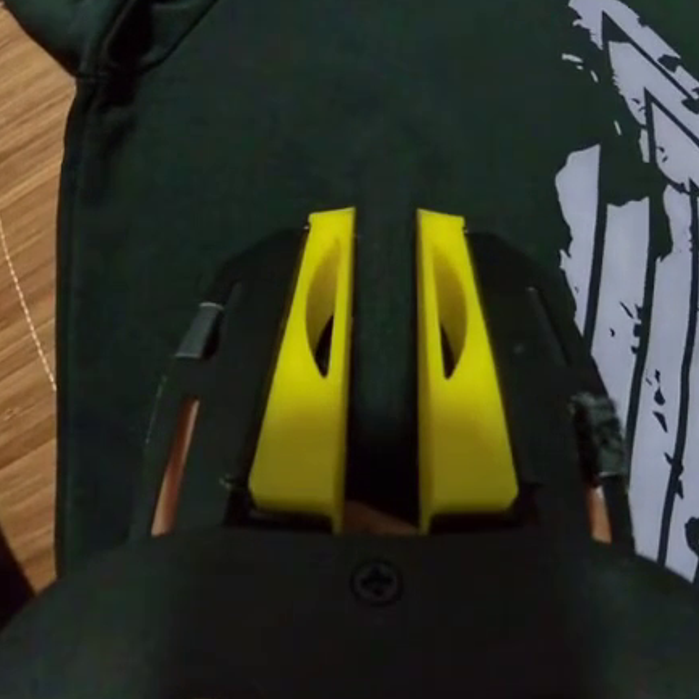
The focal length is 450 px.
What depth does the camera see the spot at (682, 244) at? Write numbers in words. One hundred eighty-four millimetres.
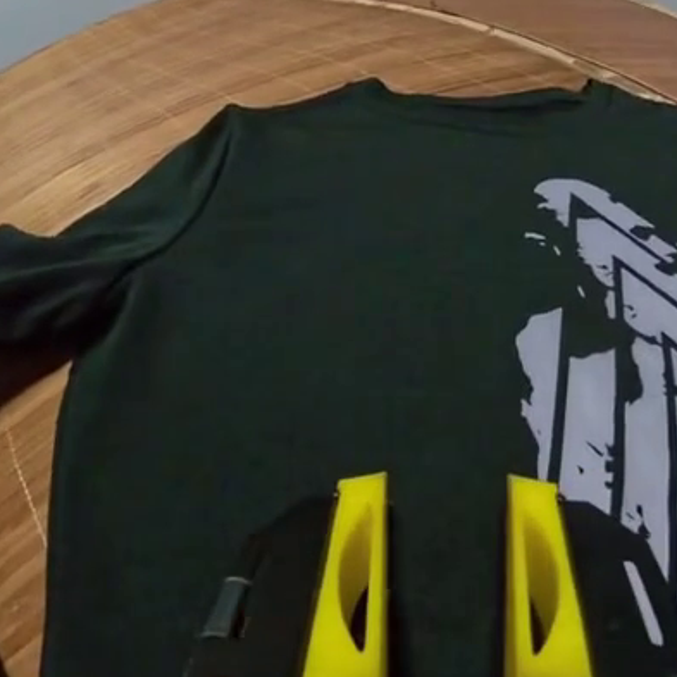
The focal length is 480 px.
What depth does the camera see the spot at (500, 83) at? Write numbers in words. Four hundred seventy-five millimetres.
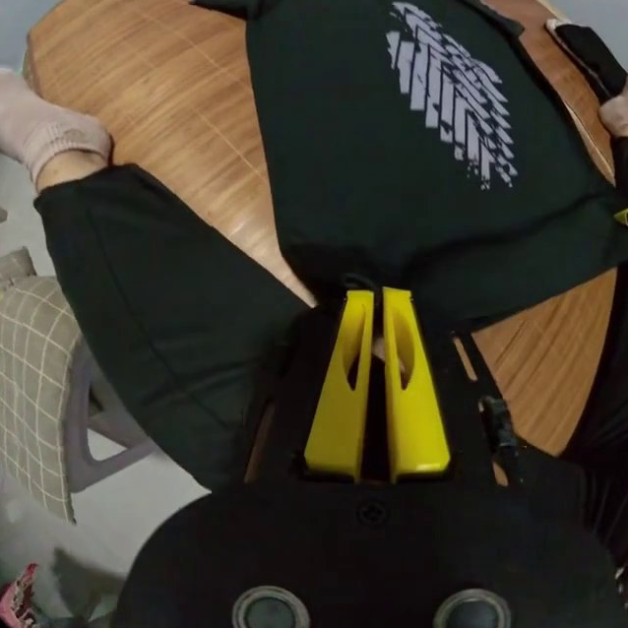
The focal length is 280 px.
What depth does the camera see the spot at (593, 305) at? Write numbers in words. One hundred thirty-four millimetres.
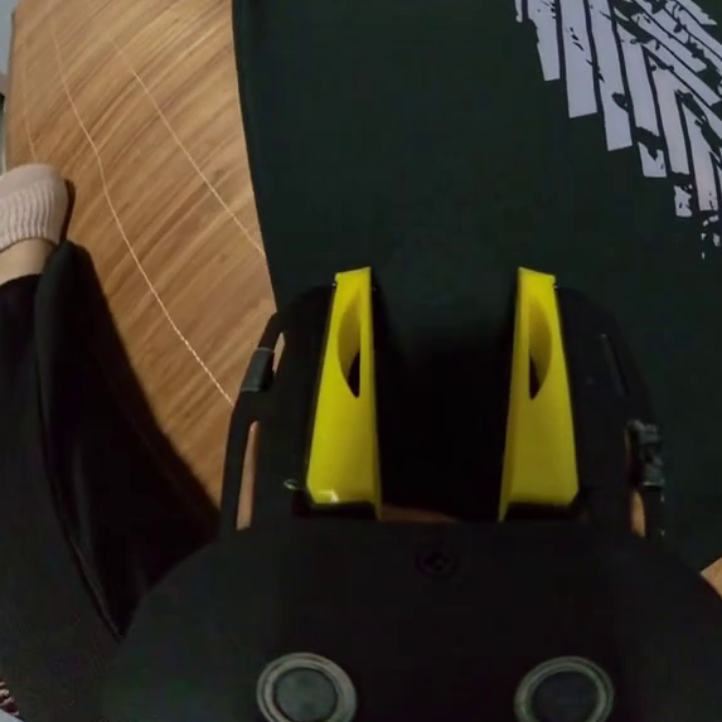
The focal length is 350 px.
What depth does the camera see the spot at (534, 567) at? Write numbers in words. Forty-eight millimetres.
